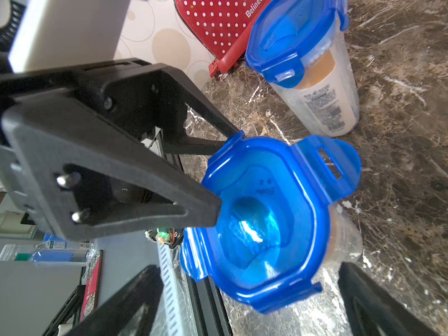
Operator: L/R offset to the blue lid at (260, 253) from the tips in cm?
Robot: Right: 0.5 cm.
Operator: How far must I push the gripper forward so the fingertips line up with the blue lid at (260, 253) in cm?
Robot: 0.9 cm.
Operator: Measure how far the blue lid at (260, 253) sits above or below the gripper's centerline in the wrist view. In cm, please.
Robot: Up: 0.3 cm.
